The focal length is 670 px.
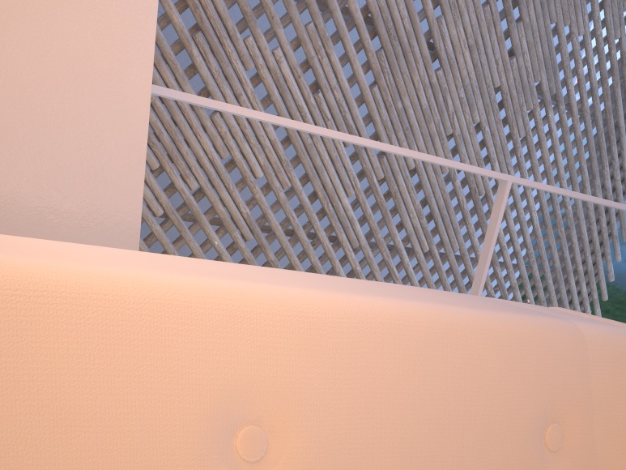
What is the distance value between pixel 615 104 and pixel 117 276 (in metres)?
3.97

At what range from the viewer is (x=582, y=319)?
0.54 m

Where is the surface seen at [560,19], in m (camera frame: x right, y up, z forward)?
(1.07, 0.87, 3.49)

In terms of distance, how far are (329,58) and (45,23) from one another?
7.22 feet

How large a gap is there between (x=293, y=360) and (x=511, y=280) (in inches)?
136

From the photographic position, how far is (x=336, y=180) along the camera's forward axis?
2.86 m

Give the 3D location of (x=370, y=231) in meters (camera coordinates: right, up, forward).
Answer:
(0.25, 0.01, 3.10)

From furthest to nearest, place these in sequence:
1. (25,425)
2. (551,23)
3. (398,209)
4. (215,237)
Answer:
1. (551,23)
2. (398,209)
3. (215,237)
4. (25,425)

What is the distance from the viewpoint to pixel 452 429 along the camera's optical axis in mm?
410

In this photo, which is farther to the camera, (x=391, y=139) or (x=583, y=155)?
(x=583, y=155)

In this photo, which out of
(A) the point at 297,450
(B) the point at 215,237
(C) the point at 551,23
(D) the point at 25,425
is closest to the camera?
(D) the point at 25,425

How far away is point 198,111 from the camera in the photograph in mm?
2481

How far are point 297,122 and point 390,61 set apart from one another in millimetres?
2141

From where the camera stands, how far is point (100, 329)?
1.01 feet

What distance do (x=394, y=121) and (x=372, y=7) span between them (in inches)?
15.3

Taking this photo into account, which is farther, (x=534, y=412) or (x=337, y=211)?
(x=337, y=211)

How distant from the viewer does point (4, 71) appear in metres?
0.63

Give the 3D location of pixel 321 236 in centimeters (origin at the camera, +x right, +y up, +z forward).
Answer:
(3, -1, 285)

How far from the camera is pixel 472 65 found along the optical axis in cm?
322

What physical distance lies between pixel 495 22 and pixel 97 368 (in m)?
3.19

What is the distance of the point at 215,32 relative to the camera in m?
2.51

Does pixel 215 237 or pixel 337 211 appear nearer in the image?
pixel 215 237

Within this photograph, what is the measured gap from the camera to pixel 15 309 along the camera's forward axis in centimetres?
29
